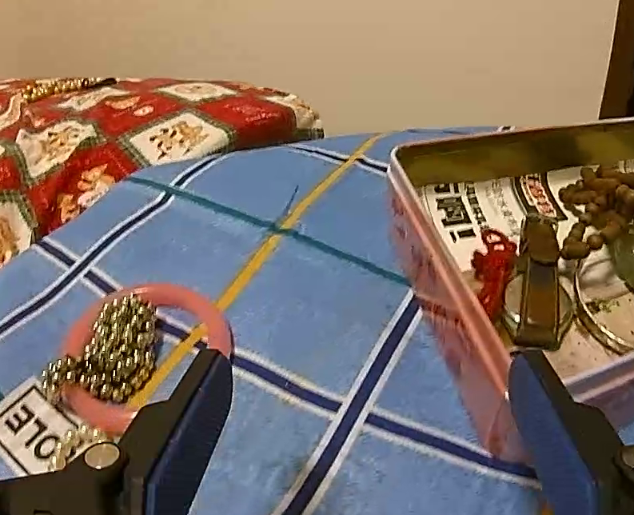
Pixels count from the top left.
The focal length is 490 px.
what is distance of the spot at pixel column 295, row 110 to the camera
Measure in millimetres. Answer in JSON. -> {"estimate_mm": 527}
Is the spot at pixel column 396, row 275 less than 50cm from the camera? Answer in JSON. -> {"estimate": true}
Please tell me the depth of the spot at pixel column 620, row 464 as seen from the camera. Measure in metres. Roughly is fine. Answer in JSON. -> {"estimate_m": 0.07}
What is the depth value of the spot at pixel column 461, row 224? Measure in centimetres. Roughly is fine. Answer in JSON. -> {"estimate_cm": 25}
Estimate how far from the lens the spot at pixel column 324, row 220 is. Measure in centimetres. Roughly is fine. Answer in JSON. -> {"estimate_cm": 26}
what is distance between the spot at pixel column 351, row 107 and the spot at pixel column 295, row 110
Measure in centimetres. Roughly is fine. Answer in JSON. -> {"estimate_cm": 91}
